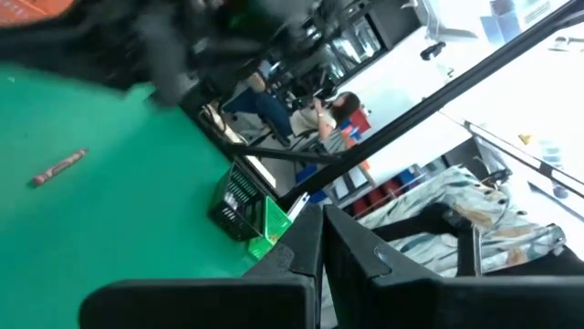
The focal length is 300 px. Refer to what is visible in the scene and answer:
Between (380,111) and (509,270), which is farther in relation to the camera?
(380,111)

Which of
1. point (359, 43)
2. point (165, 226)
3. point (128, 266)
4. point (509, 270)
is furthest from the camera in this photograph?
point (359, 43)

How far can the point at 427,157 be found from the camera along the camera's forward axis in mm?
4095

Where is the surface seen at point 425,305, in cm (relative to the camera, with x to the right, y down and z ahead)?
(1.7, 1.8, 3.7)

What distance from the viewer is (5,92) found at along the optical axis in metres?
0.328

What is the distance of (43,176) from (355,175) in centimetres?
411.1

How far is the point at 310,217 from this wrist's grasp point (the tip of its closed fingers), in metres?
0.018

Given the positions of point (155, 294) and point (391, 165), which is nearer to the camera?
point (155, 294)

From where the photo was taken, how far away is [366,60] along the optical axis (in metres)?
3.616

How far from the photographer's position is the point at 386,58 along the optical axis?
11.804 feet

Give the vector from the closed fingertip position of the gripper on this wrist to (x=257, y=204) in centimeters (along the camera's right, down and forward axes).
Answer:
(-9.1, 6.2, 53.2)

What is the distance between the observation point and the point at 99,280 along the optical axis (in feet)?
0.974

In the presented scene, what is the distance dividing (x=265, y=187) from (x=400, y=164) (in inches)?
144.02

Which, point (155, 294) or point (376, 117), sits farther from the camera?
point (376, 117)

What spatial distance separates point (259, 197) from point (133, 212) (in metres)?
0.306

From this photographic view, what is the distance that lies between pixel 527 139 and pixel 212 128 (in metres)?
2.825

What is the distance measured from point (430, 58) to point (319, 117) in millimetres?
2005

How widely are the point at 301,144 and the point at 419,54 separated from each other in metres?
2.112

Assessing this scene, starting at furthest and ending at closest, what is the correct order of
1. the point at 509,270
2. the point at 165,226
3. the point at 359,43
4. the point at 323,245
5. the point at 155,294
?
the point at 359,43
the point at 509,270
the point at 165,226
the point at 323,245
the point at 155,294

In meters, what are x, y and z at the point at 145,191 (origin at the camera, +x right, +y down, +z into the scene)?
(-0.219, 0.036, 0.432)

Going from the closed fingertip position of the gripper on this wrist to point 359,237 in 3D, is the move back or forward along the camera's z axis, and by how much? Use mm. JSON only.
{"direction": "back", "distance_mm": 32}

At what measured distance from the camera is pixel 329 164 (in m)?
0.746

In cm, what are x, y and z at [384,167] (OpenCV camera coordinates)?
(125.3, 1.3, 412.9)

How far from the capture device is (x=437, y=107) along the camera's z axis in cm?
67.6

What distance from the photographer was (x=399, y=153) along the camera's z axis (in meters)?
4.067

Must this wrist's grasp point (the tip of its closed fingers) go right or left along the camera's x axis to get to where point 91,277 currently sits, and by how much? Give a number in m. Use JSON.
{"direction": "left", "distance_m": 0.214}

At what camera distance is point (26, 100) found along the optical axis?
0.344 meters
